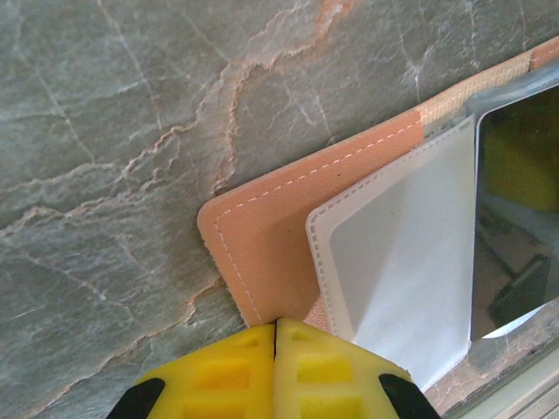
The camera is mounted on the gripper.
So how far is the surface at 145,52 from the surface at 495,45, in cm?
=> About 9.1 cm.
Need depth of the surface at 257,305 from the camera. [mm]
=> About 86 mm.
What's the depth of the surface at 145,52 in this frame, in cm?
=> About 5.9 cm.
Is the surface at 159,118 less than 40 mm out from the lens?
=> No.
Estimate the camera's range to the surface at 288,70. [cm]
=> About 7.1 cm.
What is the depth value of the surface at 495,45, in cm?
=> About 9.3 cm.
